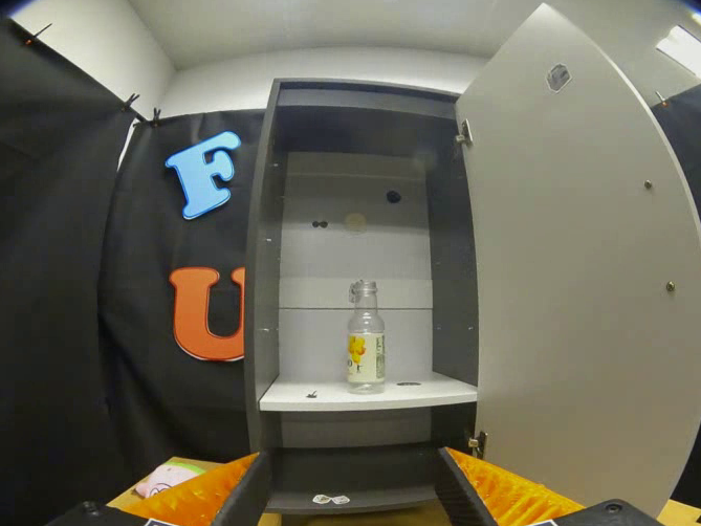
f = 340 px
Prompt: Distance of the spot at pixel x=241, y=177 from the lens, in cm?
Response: Roughly 89.8 centimetres.

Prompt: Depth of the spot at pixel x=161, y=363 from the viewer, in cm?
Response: Roughly 73.5 centimetres.

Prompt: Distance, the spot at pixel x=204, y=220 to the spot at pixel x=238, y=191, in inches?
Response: Roughly 5.1 inches.

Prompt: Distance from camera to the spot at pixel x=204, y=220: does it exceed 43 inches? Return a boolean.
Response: False

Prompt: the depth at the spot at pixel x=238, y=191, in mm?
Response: Roughly 884 millimetres.

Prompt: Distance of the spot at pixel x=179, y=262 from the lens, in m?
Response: Roughly 0.812 metres.

